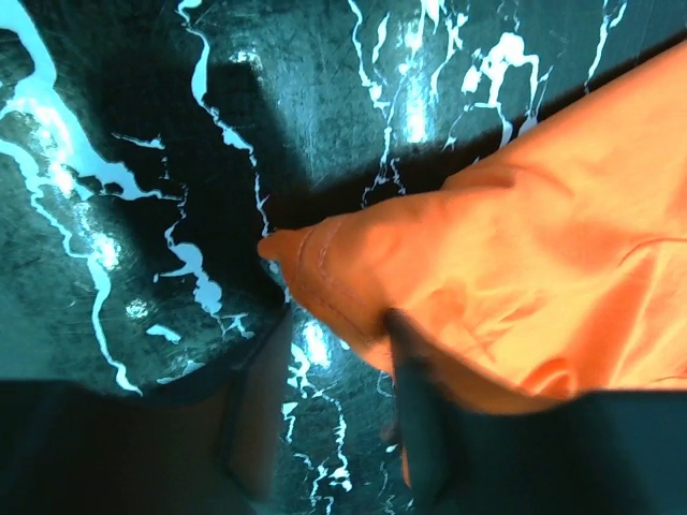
Query: Are the camera and point x=210, y=439 separated by more than 2.3 cm?
Result: yep
Query: For my depth test, please say which of point x=579, y=231 and point x=660, y=295 is the farther object.
Result: Point x=660, y=295 sits farther back.
Query: What's the depth to point x=196, y=107?
Result: The camera is 10.7 cm from point x=196, y=107.
Query: Quick check: how far is point x=55, y=50 from point x=579, y=231?
Result: Roughly 18.8 cm.
Query: how far away is point x=589, y=171 from the camera in this shot
Result: It's about 16.2 cm away.
